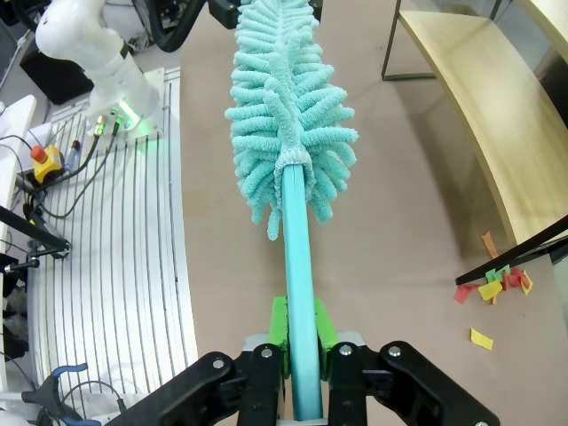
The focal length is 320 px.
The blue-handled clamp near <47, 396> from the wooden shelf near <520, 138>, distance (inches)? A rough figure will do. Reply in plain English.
About 33 inches.
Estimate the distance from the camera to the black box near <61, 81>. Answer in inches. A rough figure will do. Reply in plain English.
I'd say 66 inches.
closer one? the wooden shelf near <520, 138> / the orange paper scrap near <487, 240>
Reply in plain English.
Should be the wooden shelf.
